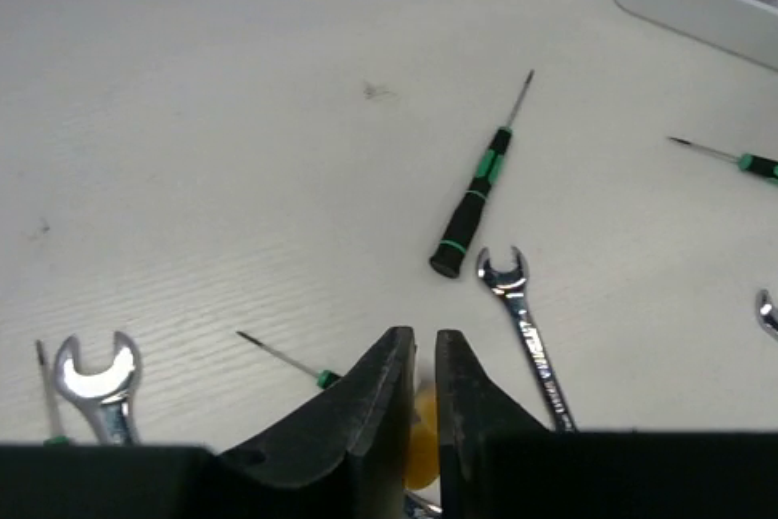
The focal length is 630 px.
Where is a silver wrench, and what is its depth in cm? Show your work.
Position in the image: (98, 396)
Edges: (56, 388), (135, 388)
Span in pixels = 135 - 56 = 79 px
Real span ~ 3.6 cm
Depth = focal length * real span / span in pixels = 630 * 3.6 / 79 = 28.7 cm
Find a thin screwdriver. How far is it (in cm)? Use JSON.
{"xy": [53, 422], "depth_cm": 29.5}
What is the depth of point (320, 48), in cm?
37.3
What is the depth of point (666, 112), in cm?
39.8
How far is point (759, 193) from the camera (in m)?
0.392
